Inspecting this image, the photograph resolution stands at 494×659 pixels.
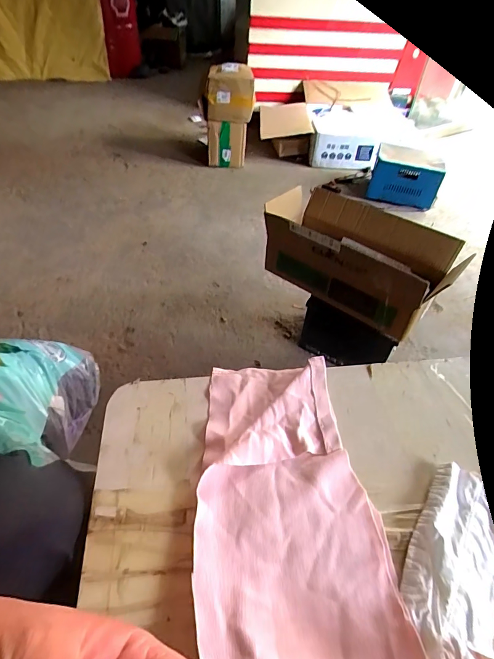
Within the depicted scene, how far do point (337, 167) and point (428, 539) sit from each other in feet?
5.460

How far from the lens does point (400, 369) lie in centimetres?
41.2

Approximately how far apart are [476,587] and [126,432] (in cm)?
30.4

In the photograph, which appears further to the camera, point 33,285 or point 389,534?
point 33,285

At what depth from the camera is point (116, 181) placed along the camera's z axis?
1773 mm

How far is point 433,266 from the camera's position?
2.625 feet

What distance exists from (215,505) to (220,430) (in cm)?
6.8

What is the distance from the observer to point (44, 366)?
0.706m

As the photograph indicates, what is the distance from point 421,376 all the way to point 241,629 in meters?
0.294

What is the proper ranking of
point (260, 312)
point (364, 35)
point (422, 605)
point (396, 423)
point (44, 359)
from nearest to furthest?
point (422, 605), point (396, 423), point (44, 359), point (260, 312), point (364, 35)

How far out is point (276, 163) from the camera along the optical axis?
172.4cm

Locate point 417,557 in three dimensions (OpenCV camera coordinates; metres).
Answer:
(0.128, 0.172, 0.279)

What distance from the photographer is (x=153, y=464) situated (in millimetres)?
331

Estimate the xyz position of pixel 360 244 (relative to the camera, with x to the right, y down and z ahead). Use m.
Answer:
(0.272, -0.202, 0.884)

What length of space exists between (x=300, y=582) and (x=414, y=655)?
0.079 m

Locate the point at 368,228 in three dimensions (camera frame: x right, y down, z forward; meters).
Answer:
(0.286, -0.238, 0.870)

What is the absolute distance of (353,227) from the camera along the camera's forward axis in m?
0.893

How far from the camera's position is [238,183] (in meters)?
1.594

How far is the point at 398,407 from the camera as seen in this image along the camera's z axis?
37.9 centimetres

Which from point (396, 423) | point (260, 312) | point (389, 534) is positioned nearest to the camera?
point (389, 534)

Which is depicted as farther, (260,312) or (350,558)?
(260,312)

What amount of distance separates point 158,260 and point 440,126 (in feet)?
4.970
